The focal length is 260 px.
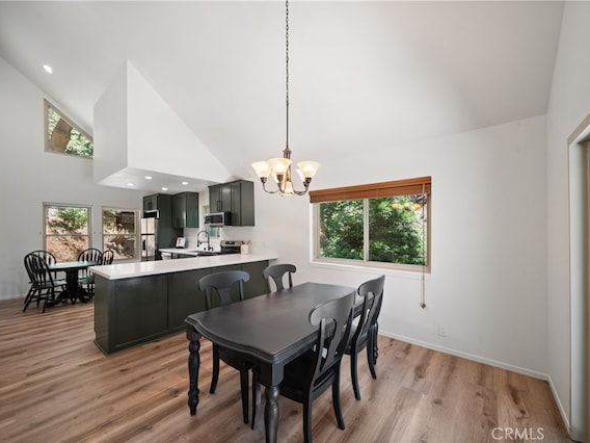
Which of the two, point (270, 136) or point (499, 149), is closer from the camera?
point (499, 149)

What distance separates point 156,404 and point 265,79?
10.8ft

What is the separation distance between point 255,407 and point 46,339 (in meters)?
3.07

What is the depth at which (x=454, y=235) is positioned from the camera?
2806 mm

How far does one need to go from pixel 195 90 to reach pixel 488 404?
179 inches

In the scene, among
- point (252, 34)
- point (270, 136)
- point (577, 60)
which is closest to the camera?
point (577, 60)

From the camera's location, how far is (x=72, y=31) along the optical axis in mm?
3456

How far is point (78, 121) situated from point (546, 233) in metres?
8.15

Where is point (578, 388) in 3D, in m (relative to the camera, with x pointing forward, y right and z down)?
(1.65, 1.77, 1.04)

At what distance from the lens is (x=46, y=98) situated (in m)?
5.42

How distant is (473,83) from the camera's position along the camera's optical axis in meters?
2.32

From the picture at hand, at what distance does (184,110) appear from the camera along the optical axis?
13.2 feet

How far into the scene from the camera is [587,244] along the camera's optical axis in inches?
64.2

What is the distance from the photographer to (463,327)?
2.74 m

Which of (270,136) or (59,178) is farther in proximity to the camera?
(59,178)

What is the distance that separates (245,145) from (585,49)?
3596 millimetres

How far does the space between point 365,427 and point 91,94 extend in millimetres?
5986

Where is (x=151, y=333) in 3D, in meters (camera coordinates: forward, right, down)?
(3.08, -1.69, 1.31)

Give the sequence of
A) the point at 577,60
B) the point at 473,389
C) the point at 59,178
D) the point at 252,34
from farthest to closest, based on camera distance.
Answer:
the point at 59,178 → the point at 252,34 → the point at 473,389 → the point at 577,60

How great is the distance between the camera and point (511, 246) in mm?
2481

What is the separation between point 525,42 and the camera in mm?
1957

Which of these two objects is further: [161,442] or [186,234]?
[186,234]

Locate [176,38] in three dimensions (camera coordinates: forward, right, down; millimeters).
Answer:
(3011, -1362, -2087)
